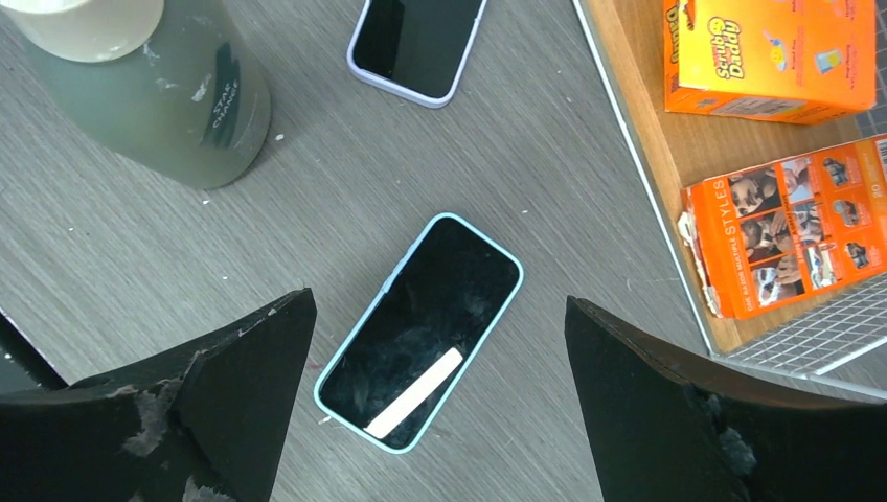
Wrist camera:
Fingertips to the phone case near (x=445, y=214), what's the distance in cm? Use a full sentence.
The separation between the fingertips and the phone case near (x=445, y=214) measures 15.7 cm.
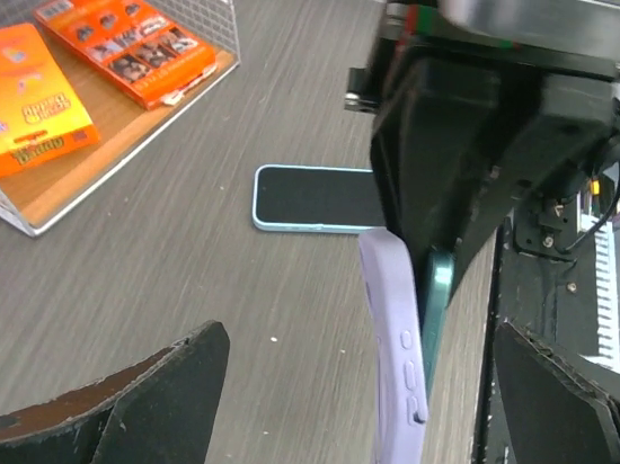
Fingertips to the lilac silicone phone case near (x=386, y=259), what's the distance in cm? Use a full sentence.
The separation between the fingertips and the lilac silicone phone case near (x=386, y=259) measures 3.7 cm.
